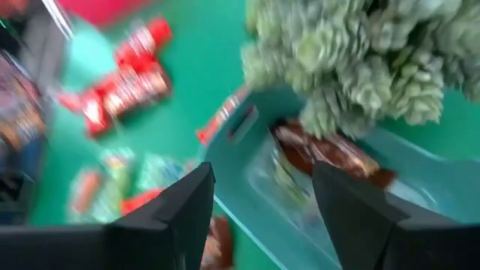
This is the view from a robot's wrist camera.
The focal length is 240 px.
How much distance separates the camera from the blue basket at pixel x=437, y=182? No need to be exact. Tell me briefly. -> 154 millimeters from the camera.
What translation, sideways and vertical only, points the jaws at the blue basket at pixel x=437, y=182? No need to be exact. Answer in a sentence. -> Jog 116 millimeters to the right and 28 millimeters down.
